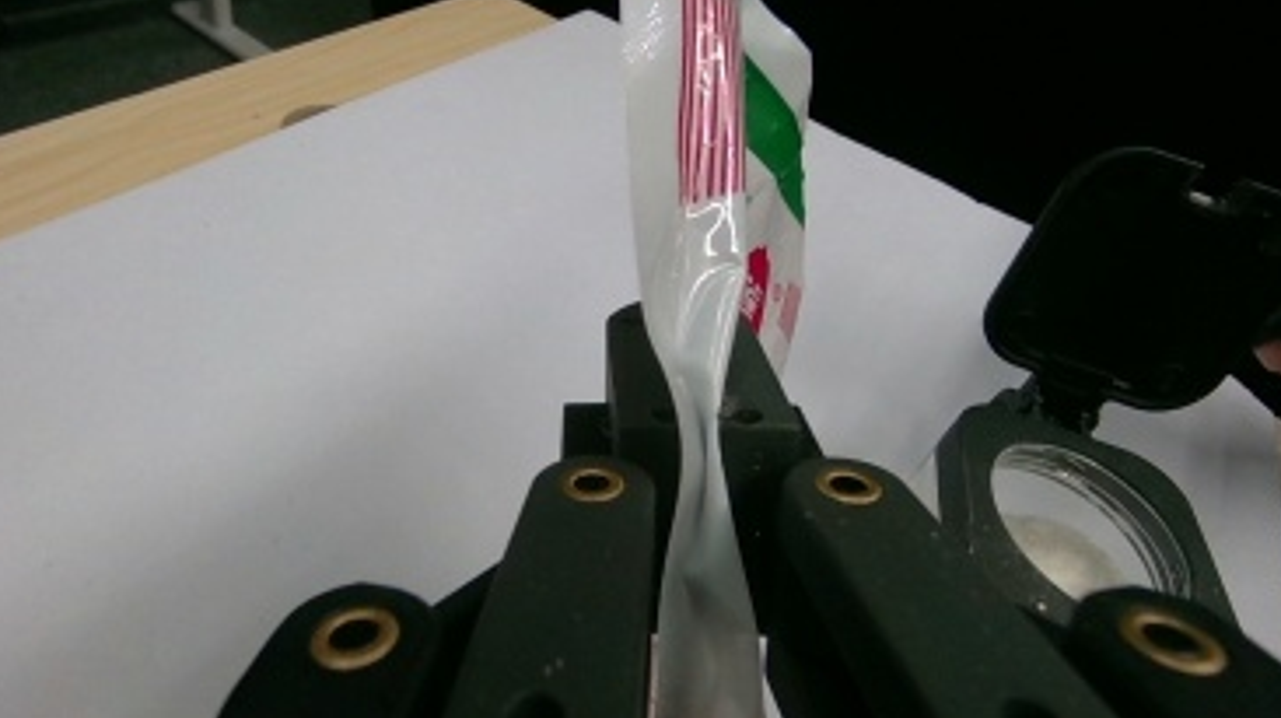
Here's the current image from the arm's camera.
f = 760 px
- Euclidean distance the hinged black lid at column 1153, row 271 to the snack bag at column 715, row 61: 7.4 inches
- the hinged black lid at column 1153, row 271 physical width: 2.8 inches
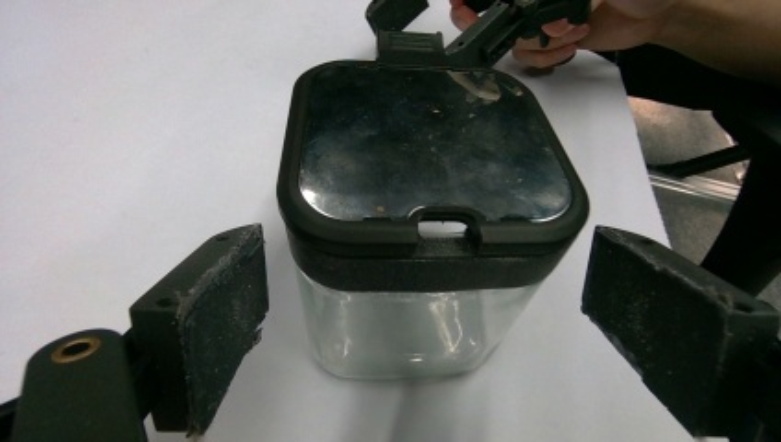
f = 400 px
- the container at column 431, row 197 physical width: 2.7 inches
